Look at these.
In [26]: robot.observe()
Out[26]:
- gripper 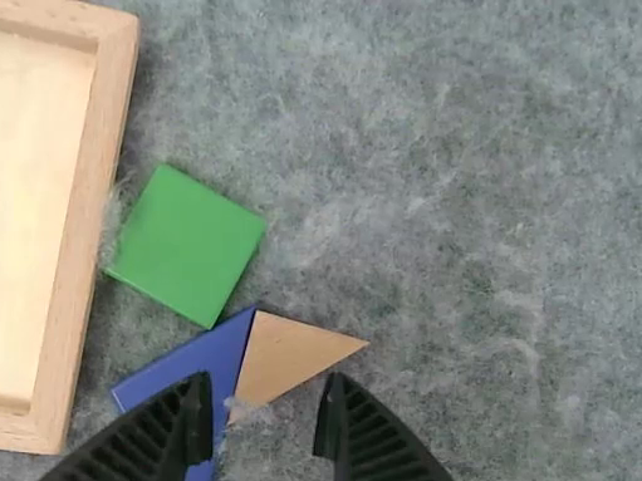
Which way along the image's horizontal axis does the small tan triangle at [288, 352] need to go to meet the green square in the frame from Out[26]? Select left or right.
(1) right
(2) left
(2) left
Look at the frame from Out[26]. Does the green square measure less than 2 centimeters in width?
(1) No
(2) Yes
(1) No
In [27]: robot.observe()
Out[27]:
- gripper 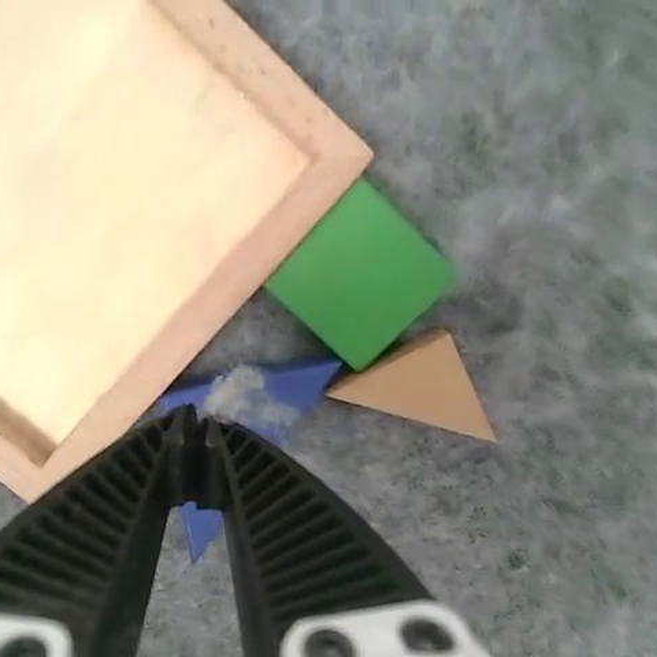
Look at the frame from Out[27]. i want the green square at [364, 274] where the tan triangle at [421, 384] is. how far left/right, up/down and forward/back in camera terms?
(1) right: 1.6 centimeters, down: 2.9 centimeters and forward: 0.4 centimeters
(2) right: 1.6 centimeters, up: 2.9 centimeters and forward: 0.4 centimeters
(1) right: 1.6 centimeters, down: 2.9 centimeters and forward: 0.4 centimeters
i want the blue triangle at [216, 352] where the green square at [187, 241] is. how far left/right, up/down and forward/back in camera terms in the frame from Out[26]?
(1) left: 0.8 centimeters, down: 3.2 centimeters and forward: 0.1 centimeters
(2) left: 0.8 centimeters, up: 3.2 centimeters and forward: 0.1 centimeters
(2) left: 0.8 centimeters, up: 3.2 centimeters and forward: 0.1 centimeters
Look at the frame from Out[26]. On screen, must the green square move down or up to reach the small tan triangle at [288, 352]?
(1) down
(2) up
(1) down
